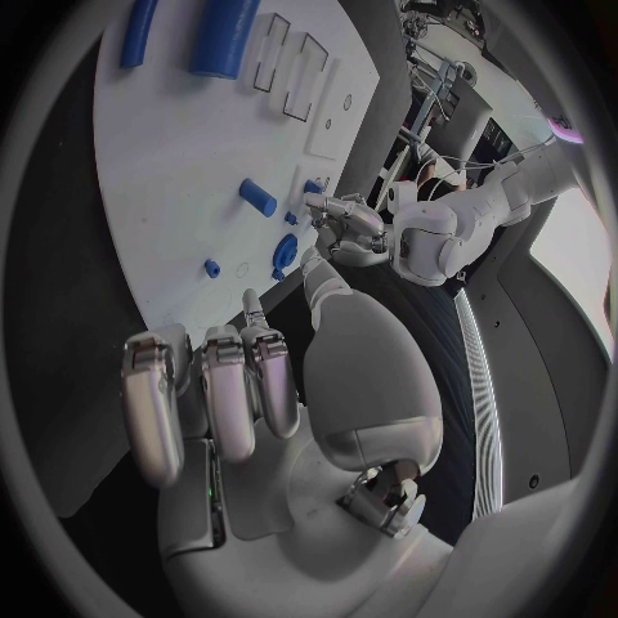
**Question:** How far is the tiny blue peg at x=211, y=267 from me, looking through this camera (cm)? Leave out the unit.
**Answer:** 15.6

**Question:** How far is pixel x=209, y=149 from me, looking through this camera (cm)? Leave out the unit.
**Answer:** 10.1

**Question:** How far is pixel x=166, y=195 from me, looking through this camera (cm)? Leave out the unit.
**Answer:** 9.0

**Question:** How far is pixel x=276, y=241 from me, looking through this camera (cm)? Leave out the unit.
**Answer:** 28.0

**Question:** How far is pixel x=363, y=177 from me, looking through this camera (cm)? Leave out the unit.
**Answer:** 46.3

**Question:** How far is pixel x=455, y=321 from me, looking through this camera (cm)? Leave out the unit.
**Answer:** 175.1

